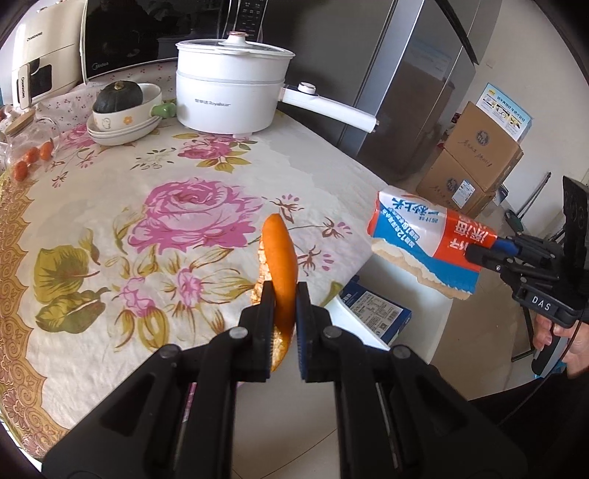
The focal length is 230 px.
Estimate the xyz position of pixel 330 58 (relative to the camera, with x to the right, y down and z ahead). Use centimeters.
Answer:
(12.9, -48.7, 48.9)

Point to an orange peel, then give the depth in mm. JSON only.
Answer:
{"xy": [281, 254], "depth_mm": 115}

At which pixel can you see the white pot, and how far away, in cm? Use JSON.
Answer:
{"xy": [230, 92], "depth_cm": 32.0}

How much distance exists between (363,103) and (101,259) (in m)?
0.62

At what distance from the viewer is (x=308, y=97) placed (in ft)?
1.26

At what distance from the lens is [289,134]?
18.23 inches

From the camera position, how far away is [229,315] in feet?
0.68

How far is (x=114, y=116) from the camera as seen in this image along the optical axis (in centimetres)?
27.0

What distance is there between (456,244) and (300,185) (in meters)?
0.25

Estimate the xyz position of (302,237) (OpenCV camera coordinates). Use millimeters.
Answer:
(23, 7, 288)

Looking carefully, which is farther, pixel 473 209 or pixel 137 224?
pixel 473 209

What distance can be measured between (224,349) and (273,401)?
0.47 meters

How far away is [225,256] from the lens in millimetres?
245

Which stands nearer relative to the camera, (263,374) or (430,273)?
(263,374)

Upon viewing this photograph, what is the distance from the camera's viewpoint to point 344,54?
45.3 cm

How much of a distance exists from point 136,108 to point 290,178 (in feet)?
1.00

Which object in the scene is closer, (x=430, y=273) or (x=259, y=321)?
(x=259, y=321)

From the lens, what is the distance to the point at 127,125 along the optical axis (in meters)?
0.30

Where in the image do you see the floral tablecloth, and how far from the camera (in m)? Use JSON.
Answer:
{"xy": [110, 206], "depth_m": 0.246}

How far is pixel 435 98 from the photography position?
583 mm
